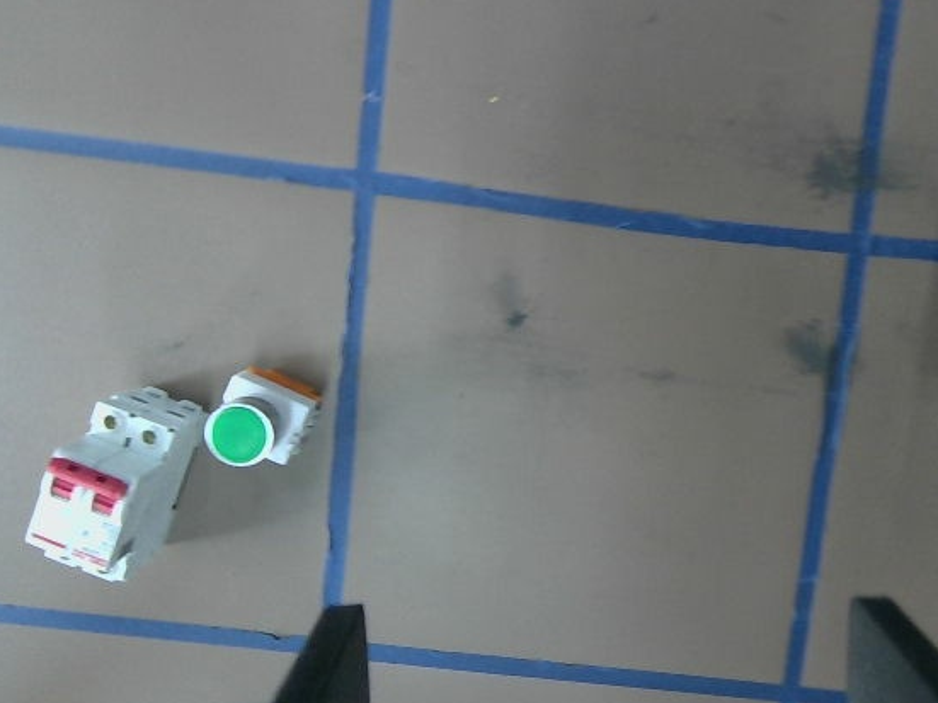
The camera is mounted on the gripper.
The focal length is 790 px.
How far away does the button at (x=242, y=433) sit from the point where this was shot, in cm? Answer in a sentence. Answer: The depth of the button at (x=242, y=433) is 36.5 centimeters.
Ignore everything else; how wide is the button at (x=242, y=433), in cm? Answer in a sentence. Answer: The width across the button at (x=242, y=433) works out to 3.0 centimeters.
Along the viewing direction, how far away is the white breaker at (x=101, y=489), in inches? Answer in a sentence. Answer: Along the camera's viewing axis, the white breaker at (x=101, y=489) is 13.6 inches out.
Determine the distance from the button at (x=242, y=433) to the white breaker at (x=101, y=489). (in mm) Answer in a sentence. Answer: The real-world distance between the button at (x=242, y=433) and the white breaker at (x=101, y=489) is approximately 62 millimeters.
